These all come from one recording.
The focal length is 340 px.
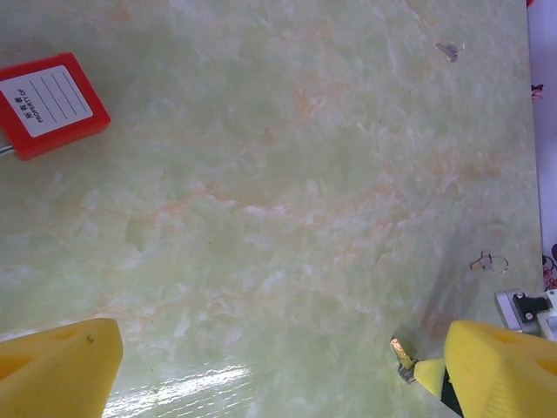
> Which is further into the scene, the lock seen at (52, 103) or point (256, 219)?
Point (256, 219).
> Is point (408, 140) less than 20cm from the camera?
No.
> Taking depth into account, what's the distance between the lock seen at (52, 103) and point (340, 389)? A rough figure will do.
29cm.
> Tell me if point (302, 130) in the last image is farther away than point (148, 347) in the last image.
Yes.
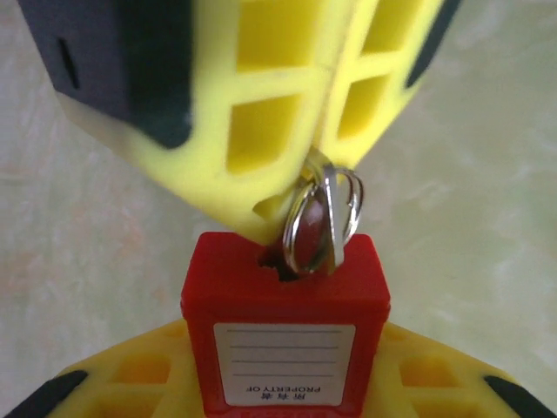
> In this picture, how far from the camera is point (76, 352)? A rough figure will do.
28cm.
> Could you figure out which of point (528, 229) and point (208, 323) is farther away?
Point (528, 229).
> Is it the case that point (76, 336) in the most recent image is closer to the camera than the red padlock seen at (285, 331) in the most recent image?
No.
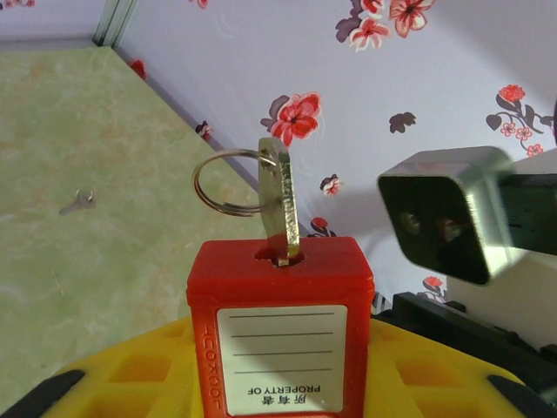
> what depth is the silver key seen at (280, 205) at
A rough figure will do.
7cm.
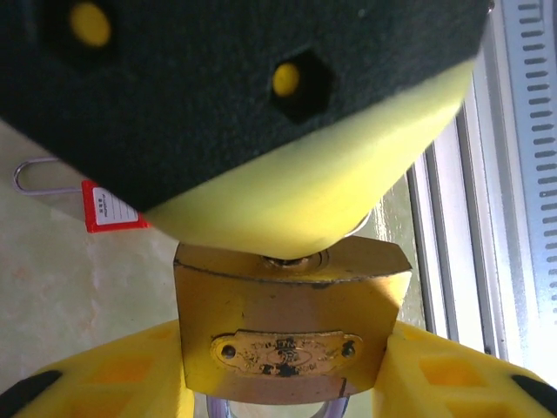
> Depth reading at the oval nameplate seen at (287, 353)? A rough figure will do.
7cm.
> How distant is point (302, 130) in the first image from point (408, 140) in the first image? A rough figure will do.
15cm.
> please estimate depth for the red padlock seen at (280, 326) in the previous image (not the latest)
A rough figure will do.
7cm.
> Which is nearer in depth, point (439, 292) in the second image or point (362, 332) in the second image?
Point (362, 332) in the second image.
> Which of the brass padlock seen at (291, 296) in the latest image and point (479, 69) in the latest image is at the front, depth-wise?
The brass padlock seen at (291, 296) in the latest image.
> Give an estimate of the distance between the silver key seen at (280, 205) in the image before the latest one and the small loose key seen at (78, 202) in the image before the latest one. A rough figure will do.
41cm.
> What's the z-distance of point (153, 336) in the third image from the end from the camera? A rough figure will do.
8cm.
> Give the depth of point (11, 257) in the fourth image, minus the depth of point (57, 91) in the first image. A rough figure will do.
10cm.
